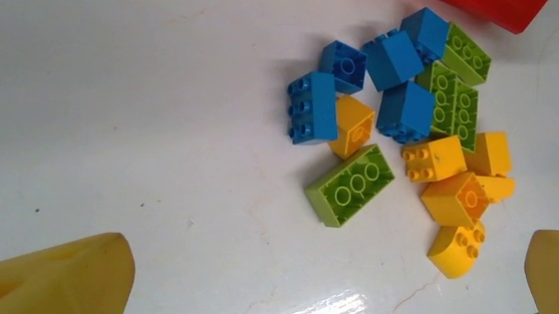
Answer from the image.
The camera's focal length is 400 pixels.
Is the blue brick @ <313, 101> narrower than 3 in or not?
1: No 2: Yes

2

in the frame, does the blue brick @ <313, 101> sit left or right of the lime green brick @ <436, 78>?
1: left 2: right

1

